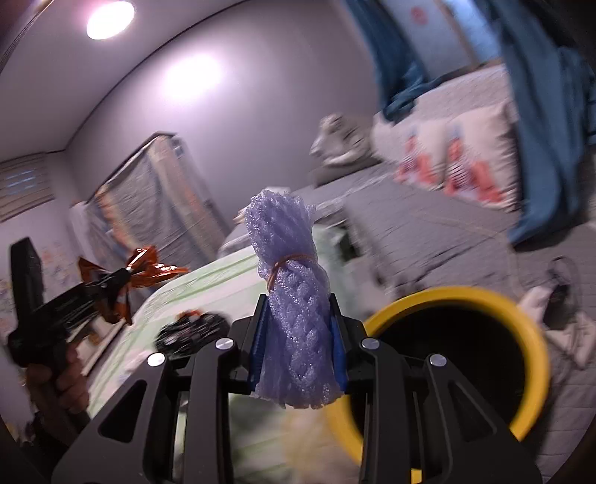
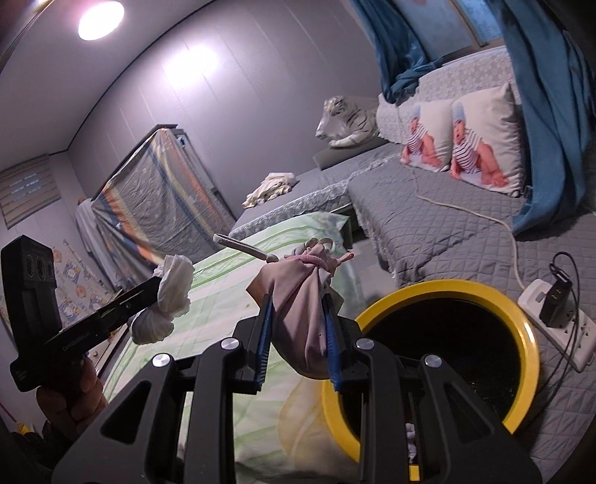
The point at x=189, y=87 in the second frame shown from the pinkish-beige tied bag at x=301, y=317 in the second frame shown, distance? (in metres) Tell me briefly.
Roughly 2.82 m in a straight line.
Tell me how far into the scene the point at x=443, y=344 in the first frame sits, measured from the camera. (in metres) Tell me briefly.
0.28 m or so.
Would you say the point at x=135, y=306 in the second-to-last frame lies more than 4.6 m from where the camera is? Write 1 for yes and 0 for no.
0
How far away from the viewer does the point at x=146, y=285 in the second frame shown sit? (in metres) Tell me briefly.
0.15 m, roughly.
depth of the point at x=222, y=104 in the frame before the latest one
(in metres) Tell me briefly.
2.06 m from the camera.
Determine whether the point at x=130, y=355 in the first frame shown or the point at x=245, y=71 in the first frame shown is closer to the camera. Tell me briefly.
Going with the point at x=130, y=355 in the first frame shown.
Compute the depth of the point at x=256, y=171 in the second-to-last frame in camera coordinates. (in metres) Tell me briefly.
Approximately 2.33 m.
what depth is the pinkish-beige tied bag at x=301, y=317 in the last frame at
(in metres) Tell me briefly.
The depth is 0.11 m.
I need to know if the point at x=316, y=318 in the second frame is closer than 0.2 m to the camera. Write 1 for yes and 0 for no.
1
